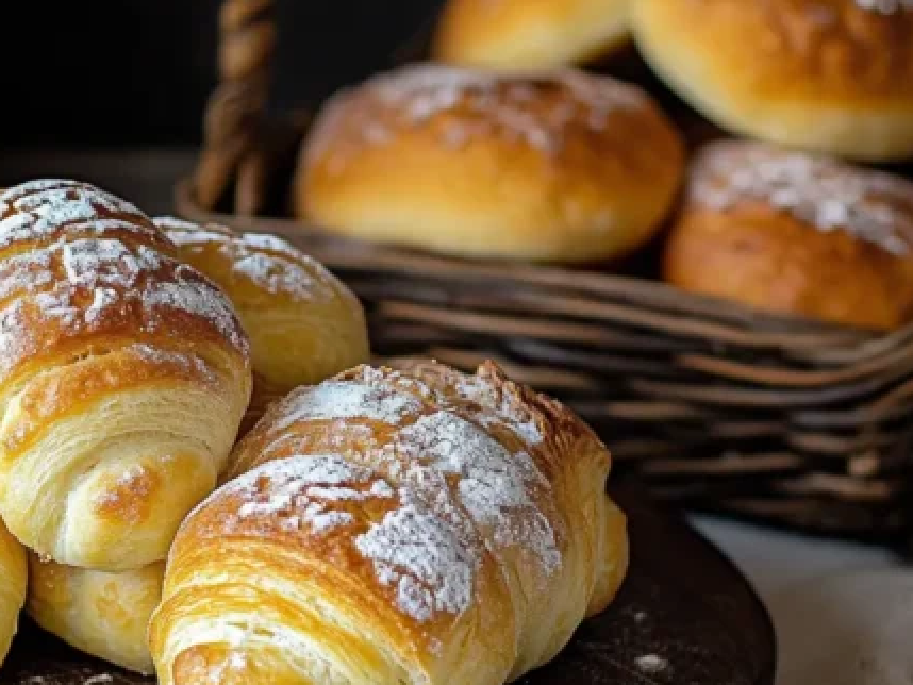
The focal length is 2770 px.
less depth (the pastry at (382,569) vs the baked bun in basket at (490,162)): pastry
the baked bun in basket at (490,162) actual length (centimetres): 11.5
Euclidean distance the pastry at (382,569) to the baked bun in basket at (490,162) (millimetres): 241
